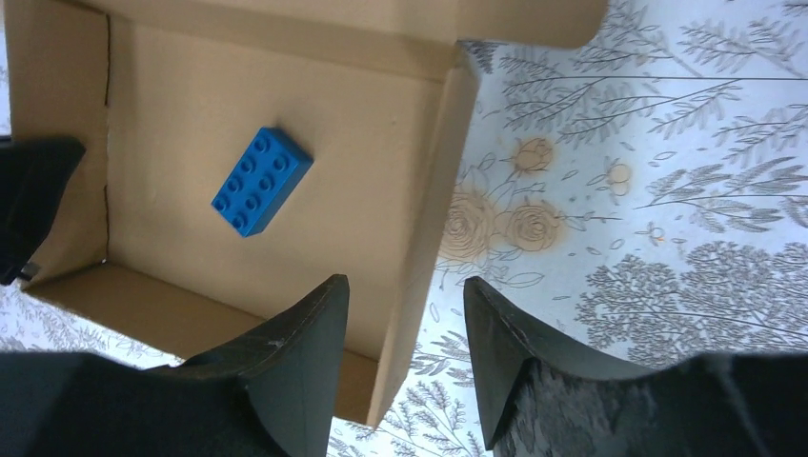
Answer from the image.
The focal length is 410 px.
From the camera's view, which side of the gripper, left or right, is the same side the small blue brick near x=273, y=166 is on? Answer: left
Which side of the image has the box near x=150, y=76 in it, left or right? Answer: left
